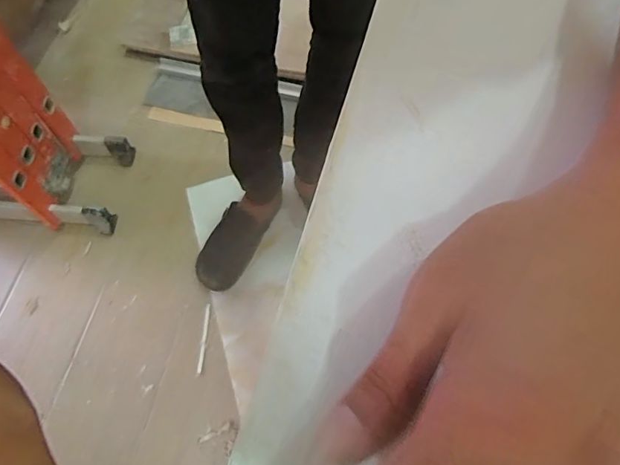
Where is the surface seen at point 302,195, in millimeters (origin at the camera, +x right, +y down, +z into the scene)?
(-20, -91, 1122)

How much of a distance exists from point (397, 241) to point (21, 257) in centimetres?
110.7

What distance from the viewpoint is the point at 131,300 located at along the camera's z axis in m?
1.012

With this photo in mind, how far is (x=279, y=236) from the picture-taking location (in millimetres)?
1076

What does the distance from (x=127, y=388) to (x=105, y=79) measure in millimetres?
911

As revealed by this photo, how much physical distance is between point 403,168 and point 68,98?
1316 mm

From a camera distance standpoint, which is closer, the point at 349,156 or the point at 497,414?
the point at 497,414

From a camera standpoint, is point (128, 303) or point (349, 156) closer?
point (349, 156)

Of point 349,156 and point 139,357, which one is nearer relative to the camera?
point 349,156

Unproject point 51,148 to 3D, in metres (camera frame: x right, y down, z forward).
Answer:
(-0.599, -0.194, 1.029)

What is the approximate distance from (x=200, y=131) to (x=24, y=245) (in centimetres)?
52.3

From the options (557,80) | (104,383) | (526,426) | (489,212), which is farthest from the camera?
(104,383)

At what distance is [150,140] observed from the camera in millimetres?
1220

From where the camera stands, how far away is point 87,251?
107.3 cm

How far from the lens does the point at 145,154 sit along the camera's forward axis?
1203mm

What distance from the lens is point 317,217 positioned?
0.206m

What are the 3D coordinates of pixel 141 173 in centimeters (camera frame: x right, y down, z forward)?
(-44.5, -15.6, 118.1)

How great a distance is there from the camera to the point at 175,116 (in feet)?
4.118

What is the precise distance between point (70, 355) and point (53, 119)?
0.544 meters

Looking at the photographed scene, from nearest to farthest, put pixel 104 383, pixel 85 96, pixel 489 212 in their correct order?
pixel 489 212, pixel 104 383, pixel 85 96

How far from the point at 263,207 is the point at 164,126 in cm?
42.5

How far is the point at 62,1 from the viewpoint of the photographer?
1.387 meters

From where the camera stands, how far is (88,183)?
45.36 inches
